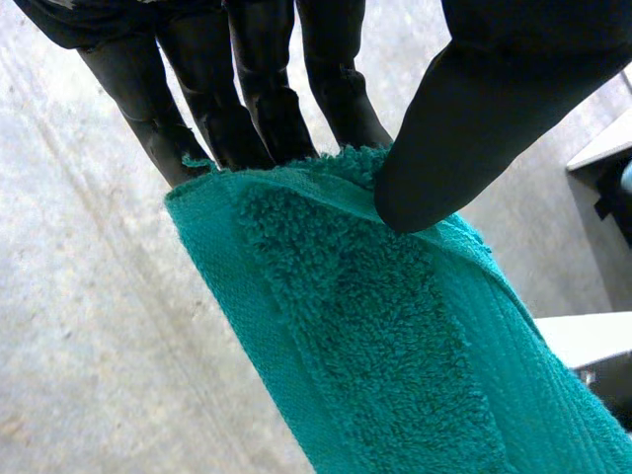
Prompt: Tell me how far into the scene the point at (46, 382) sits, measured from the camera. (Unit: mm)
Response: 609

Prompt: In terms of distance to the camera, which is greater: the point at (613, 221) or the point at (535, 160)?
Response: point at (613, 221)

Prompt: Say the depth of the point at (43, 129). (Unit: mm)
Response: 687

